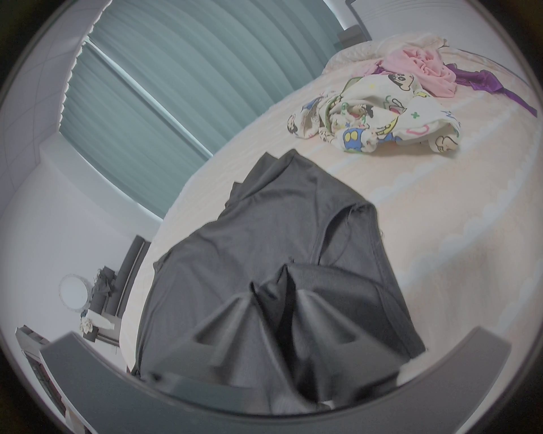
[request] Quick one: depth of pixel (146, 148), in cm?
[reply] Around 134.9 centimeters.
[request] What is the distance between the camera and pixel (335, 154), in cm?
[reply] Around 20.2 centimeters.
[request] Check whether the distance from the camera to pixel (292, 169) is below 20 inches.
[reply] Yes.
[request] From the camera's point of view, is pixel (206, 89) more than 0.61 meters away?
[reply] Yes.
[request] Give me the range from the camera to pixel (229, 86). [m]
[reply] Around 1.022 meters.
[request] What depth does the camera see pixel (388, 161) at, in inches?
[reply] Around 5.4 inches.
